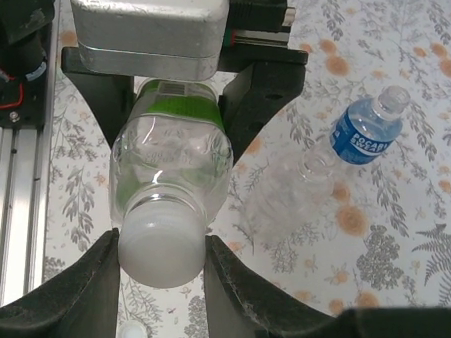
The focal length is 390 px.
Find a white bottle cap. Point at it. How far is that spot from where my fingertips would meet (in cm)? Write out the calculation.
Where the fingertips would meet: pixel (163, 243), depth ≈ 14.9 cm
White bottle cap: pixel (162, 238), depth ≈ 13.6 cm
Forward = object depth − fingertip depth = 13.6 − 14.9 = -1.3 cm
Right of the fingertips ≈ 0.0 cm
Down from the fingertips ≈ -0.3 cm
Total distance = √(forward² + right² + down²) = √((-1.3)² + 0.0² + (-0.3)²) = 1.3 cm
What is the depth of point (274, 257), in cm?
46.9
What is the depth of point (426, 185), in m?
0.54
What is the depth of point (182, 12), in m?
0.10
